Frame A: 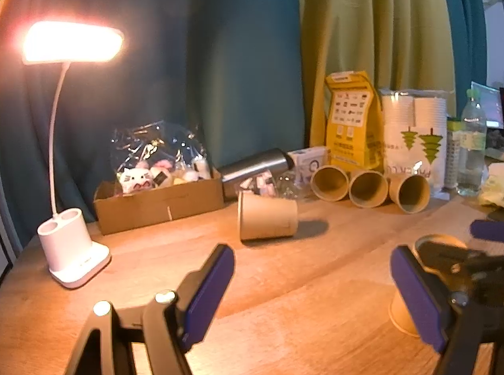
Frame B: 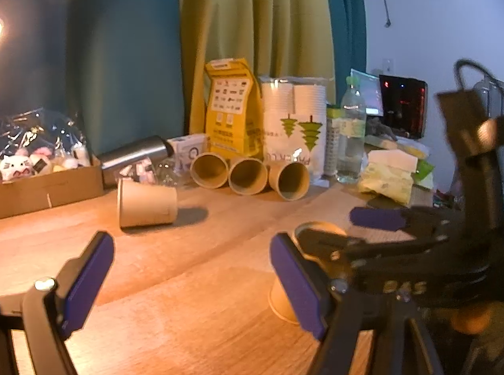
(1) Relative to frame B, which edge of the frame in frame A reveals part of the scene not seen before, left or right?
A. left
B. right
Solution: A
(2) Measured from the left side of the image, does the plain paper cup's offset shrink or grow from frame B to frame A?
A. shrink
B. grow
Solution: B
